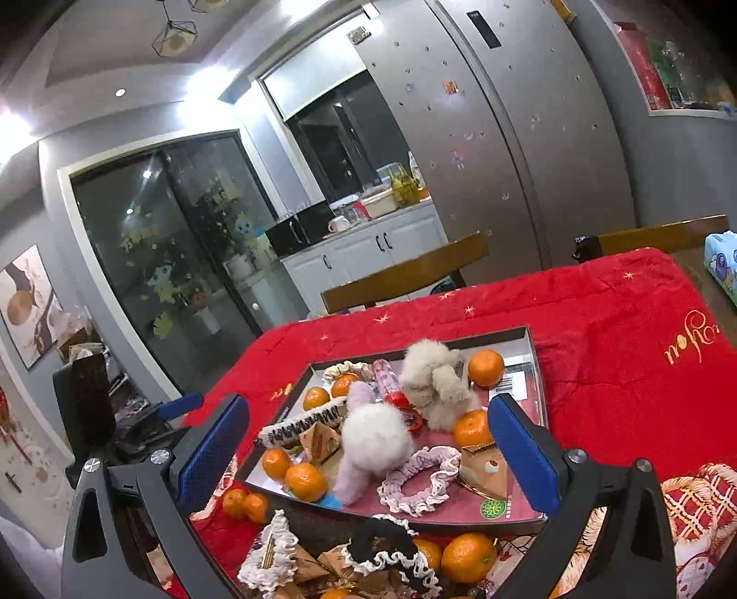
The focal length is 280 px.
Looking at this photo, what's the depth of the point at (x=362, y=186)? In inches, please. Close to 81 inches.
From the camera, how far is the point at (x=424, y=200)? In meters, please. 1.58 meters, roughly.
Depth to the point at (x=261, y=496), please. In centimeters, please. Depth: 24 centimeters.
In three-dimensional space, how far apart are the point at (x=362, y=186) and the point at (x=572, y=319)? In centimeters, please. 204 centimeters
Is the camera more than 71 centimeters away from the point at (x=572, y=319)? No.
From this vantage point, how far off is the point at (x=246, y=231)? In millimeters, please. About 2069 millimeters from the camera.
